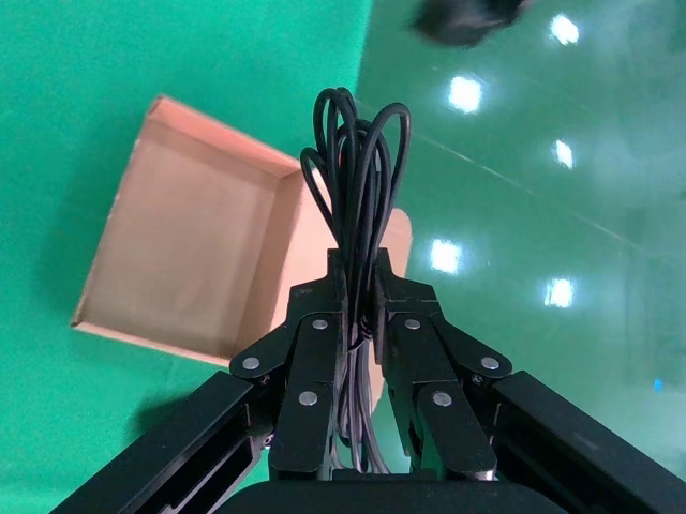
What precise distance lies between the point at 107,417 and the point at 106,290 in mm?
123

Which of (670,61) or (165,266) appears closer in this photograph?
(165,266)

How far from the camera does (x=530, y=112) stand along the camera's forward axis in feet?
3.039

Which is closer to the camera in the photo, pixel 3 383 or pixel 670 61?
pixel 3 383

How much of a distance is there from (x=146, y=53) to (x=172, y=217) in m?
0.188

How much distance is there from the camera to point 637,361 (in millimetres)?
1045

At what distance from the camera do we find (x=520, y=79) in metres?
0.922

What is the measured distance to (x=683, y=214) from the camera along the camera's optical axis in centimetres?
127.1

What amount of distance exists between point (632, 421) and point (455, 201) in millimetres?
670

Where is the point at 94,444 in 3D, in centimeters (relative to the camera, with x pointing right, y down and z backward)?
(-23.6, 17.9, -43.4)

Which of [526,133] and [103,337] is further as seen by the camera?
[526,133]

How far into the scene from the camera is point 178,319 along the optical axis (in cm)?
48.9

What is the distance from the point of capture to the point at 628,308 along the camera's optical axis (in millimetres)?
1051

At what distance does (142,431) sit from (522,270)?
0.671 metres

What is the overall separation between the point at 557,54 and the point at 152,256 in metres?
0.951

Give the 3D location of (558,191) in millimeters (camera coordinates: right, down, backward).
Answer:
(434, -133, -951)

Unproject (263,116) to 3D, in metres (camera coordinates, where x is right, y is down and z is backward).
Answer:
(-0.100, -0.176, -0.583)

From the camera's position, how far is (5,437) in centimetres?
39.5

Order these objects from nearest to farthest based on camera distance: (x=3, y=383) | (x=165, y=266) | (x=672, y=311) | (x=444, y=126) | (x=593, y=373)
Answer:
(x=3, y=383) → (x=165, y=266) → (x=444, y=126) → (x=593, y=373) → (x=672, y=311)

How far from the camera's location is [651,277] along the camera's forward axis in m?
1.128

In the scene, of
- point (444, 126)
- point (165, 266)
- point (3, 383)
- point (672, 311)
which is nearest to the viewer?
point (3, 383)

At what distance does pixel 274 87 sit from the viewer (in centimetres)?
59.8

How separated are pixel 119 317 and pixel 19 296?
8.7cm
